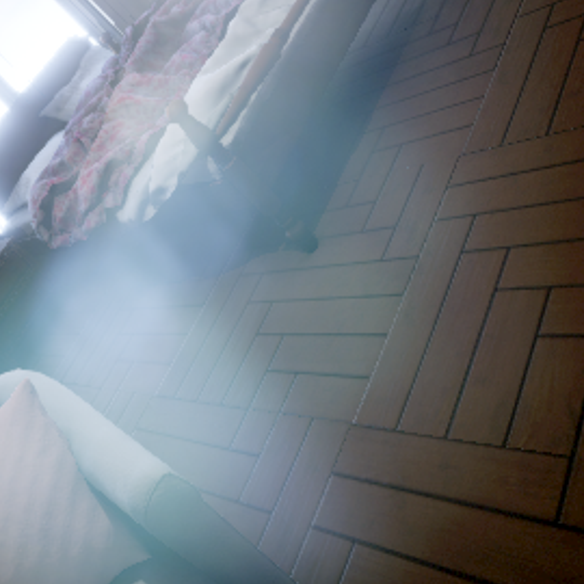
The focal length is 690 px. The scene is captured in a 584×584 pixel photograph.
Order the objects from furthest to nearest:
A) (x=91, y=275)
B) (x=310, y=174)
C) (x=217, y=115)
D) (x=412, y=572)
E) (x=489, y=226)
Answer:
(x=91, y=275), (x=310, y=174), (x=217, y=115), (x=489, y=226), (x=412, y=572)

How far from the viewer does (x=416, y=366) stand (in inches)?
77.9

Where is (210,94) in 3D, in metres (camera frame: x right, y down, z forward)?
(-0.31, -0.76, 2.59)

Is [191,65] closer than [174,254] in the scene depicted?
Yes

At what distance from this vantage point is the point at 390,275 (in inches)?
89.5

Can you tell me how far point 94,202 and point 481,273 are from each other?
1597mm

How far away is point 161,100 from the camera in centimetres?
298

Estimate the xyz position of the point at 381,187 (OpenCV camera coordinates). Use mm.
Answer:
(304, -392, 2608)

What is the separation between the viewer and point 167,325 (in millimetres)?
2990

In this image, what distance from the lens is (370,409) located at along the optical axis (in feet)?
6.51

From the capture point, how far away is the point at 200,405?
97.5 inches

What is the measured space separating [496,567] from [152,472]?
0.73m

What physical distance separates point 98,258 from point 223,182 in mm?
1870

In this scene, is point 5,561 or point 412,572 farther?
point 412,572

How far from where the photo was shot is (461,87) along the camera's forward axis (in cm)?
268

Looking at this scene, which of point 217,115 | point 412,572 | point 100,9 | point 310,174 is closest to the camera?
point 412,572

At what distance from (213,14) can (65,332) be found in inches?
73.8

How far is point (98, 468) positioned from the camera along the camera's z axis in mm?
1323

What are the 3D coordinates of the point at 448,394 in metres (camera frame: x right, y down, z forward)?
(0.36, 0.24, 1.86)

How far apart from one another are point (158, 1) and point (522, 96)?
249 centimetres

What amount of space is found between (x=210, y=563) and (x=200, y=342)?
1.51 meters

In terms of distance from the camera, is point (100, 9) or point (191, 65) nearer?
point (191, 65)

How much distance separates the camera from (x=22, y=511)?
1.34 metres
